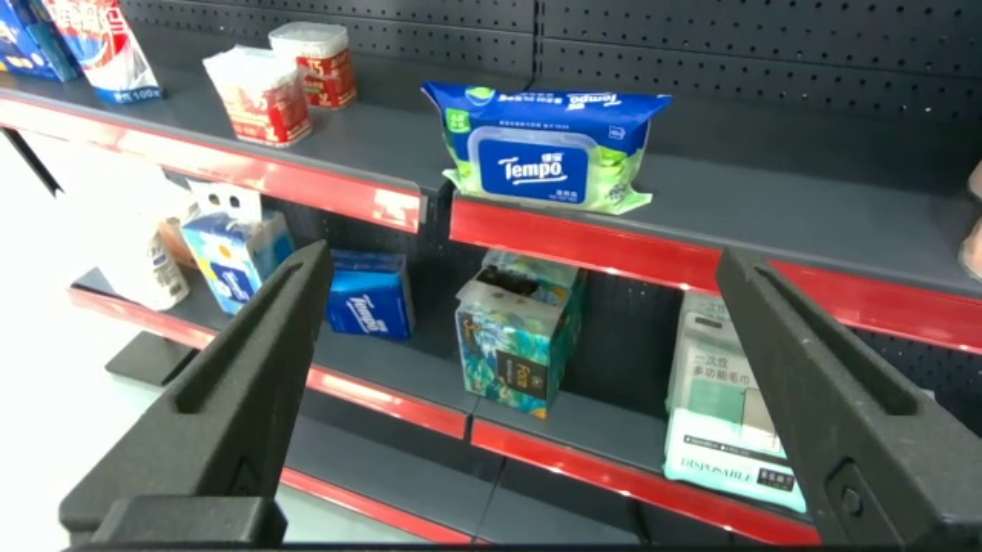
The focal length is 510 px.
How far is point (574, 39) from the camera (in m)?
0.632
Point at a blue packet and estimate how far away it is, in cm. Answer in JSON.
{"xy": [547, 146], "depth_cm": 41.7}
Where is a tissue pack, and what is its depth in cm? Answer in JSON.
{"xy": [370, 299], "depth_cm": 77.6}
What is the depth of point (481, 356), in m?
0.688
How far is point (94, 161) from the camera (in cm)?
78.5
